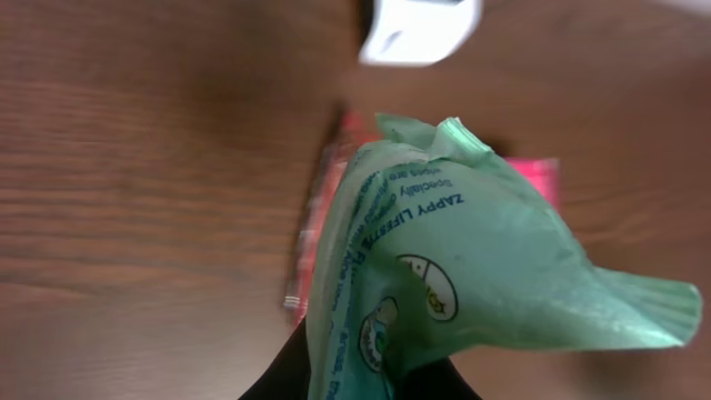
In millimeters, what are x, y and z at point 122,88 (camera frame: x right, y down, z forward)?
(-168, -80, 254)

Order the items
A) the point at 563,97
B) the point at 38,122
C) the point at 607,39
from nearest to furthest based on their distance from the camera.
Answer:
the point at 38,122
the point at 563,97
the point at 607,39

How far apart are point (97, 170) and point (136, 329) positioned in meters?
0.112

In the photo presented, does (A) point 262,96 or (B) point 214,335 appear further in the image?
(A) point 262,96

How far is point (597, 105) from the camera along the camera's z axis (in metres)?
0.436

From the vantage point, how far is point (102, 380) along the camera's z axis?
0.235 metres

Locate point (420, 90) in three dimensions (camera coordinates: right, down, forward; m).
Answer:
(0.059, -0.105, 0.345)

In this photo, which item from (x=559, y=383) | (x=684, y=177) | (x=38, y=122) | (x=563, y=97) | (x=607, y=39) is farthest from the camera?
(x=684, y=177)

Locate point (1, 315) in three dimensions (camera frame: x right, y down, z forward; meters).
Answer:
(-0.219, 0.070, 0.220)

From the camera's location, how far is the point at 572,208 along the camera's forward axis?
403 mm

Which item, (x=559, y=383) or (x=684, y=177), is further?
(x=684, y=177)

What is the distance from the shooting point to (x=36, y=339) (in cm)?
22.4

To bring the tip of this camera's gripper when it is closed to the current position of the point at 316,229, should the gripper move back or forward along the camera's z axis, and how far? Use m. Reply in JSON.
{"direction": "forward", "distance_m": 0.201}

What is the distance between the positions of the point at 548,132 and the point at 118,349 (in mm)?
443

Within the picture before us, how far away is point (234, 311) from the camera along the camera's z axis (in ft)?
0.878

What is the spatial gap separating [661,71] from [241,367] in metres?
0.628

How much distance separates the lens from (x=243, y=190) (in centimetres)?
27.8

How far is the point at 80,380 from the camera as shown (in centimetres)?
23.1

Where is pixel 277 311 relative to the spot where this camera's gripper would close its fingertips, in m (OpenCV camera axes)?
(-0.062, 0.052, 0.183)

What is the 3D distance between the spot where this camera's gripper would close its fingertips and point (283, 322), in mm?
202

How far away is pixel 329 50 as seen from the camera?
0.315 metres

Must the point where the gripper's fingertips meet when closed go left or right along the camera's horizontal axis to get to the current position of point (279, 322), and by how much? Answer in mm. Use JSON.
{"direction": "left", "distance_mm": 60}

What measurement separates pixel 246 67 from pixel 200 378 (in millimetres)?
237

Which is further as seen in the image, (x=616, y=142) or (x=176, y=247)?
(x=616, y=142)

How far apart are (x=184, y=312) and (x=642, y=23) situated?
2.113 ft

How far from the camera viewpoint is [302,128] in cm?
29.9

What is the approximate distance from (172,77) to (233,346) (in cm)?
20.5
